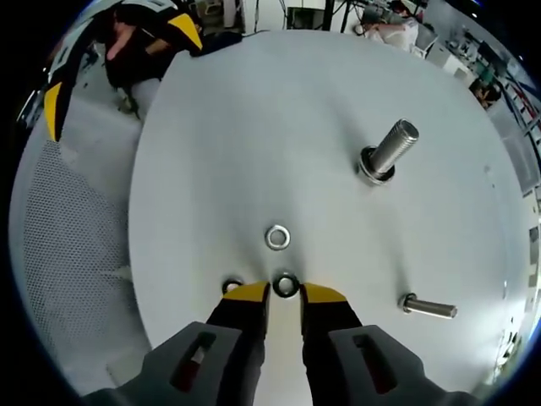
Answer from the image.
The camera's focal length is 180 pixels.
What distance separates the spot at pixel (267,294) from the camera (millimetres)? 94 mm
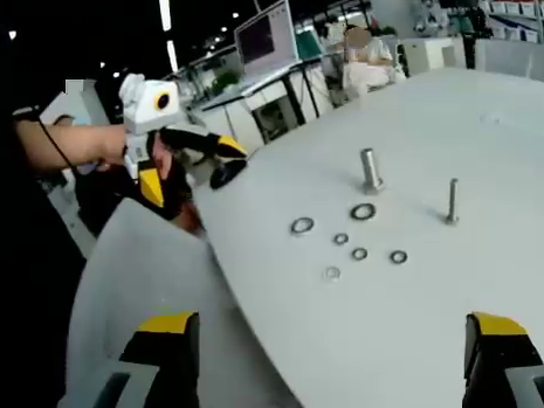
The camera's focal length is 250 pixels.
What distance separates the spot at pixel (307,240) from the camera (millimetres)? 318 mm
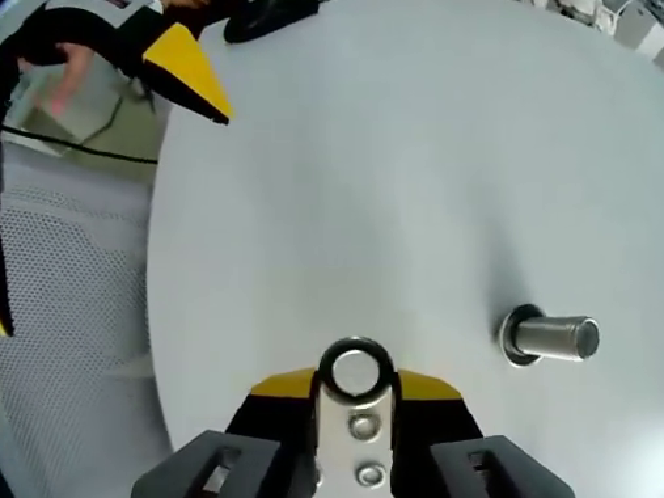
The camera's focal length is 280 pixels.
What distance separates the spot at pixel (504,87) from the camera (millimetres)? 177 mm
